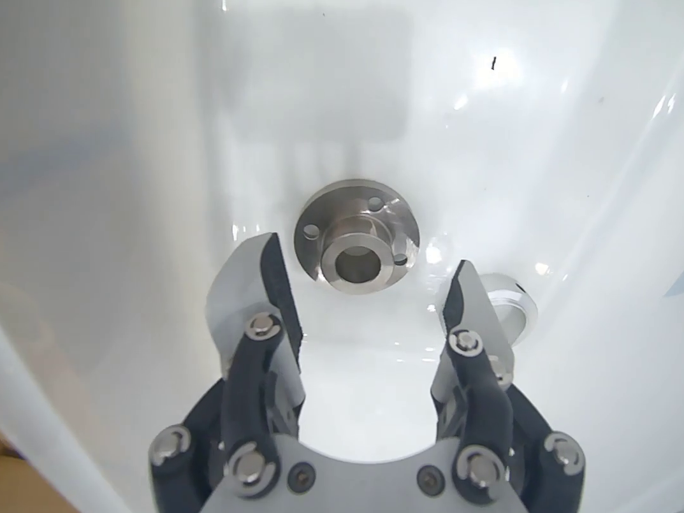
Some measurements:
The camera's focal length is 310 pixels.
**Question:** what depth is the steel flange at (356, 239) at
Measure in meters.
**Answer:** 0.116 meters

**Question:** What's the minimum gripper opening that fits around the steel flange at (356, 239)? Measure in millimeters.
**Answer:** 52 millimeters

